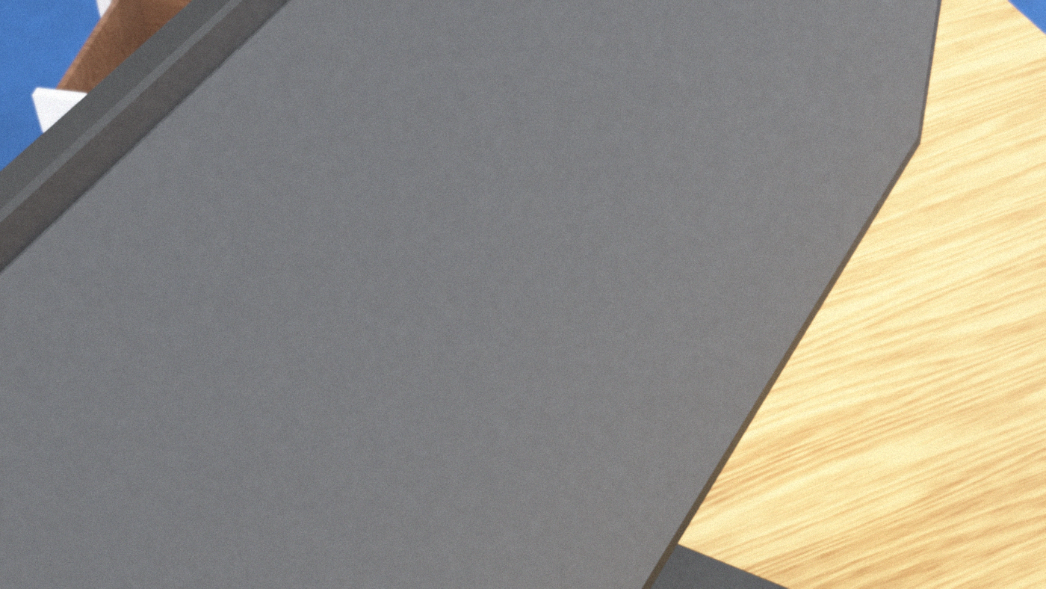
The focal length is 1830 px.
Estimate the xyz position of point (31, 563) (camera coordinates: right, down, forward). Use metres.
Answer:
(-0.084, 0.046, 0.315)

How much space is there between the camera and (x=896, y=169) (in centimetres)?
83.1

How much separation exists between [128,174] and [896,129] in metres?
0.555

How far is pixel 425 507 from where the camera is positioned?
0.464 meters

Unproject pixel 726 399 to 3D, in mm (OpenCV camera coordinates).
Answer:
(77, 40, 694)

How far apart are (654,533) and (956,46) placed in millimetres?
528

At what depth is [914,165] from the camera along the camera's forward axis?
1.014 m

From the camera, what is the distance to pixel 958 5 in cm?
111.8

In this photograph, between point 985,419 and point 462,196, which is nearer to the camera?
point 462,196

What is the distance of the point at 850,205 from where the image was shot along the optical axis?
0.773m

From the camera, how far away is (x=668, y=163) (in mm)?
546

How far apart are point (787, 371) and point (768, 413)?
0.099 feet

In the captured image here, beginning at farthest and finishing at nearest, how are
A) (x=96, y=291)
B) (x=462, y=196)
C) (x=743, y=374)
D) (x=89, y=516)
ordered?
(x=743, y=374) > (x=462, y=196) > (x=89, y=516) > (x=96, y=291)

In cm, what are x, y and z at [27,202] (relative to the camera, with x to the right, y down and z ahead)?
(-7.7, -1.4, 28.3)

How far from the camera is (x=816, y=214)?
0.726 meters

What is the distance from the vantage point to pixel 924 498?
2.779ft

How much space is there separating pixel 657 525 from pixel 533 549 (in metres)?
0.123

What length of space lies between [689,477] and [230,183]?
38.0 cm

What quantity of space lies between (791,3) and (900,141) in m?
0.232

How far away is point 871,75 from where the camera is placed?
73.3cm

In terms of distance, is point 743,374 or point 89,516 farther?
point 743,374

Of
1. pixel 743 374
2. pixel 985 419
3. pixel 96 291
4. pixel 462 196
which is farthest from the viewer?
pixel 985 419
